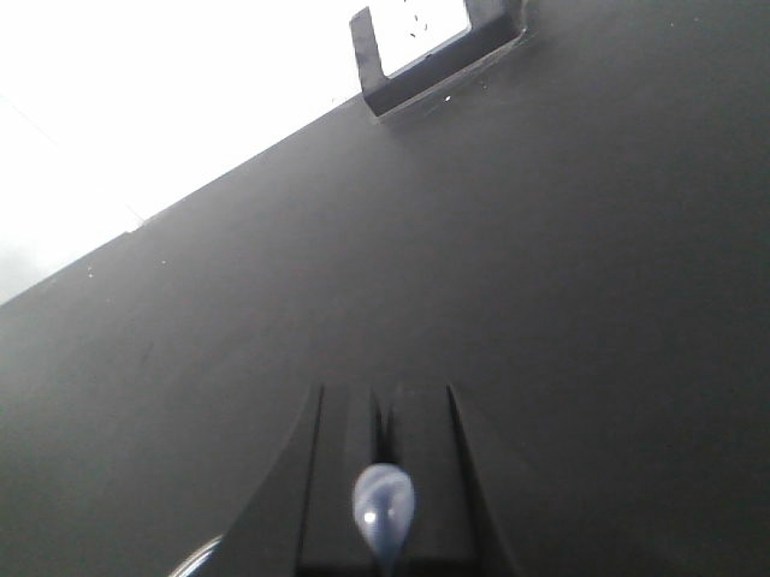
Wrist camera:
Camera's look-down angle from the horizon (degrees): 32
